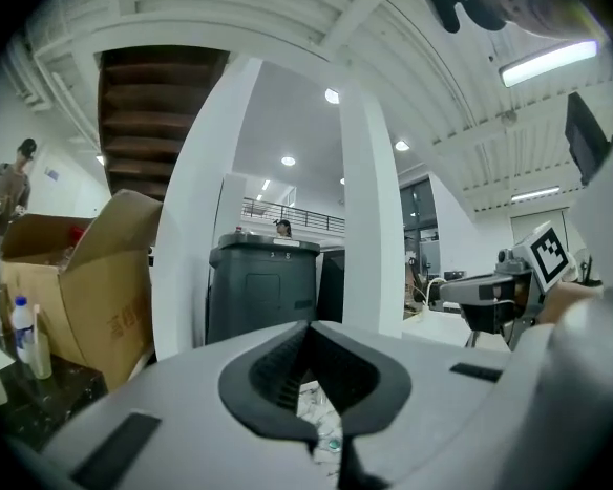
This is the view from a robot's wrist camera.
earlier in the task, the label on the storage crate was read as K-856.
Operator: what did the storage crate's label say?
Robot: it said K-856.
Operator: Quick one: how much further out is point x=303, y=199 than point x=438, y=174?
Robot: 4.62 m
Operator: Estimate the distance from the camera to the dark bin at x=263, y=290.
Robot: 0.69 m
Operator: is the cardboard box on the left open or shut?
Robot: the cardboard box is open, with its flaps sticking up.
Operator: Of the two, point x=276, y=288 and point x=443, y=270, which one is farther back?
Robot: point x=443, y=270
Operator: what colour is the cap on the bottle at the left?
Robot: the bottle's cap is blue.
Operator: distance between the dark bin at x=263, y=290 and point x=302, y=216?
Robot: 5.98 m
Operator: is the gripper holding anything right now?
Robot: it doesn't look like it's gripping anything, there's just a gap between the jaws.
